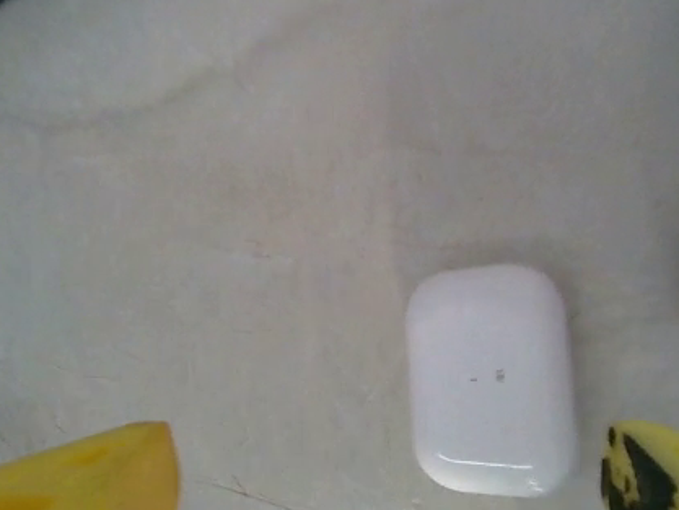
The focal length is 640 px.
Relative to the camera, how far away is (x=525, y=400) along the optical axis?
0.17 m

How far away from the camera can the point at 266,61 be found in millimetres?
238

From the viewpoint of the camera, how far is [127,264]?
0.855 feet

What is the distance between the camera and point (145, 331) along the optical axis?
25.2cm

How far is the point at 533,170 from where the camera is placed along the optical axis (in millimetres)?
185

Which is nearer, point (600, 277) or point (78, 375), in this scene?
point (600, 277)

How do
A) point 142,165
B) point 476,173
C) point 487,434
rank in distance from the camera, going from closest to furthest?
1. point 487,434
2. point 476,173
3. point 142,165

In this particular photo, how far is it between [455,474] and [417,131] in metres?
0.10

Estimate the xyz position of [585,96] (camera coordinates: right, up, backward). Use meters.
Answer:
(0.072, 0.046, -0.180)

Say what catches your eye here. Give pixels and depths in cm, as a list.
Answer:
- closed white charging case (492, 380): 16.9 cm

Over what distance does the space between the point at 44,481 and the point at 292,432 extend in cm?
14.5

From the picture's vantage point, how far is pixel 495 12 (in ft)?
0.64

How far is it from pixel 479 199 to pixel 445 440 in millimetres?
70

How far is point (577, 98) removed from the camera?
0.18 meters

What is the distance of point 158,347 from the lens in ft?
0.81

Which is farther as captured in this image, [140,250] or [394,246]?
[140,250]

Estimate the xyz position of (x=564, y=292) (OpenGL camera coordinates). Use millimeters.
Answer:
(63, -10, -177)

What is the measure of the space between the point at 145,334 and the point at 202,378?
0.107ft
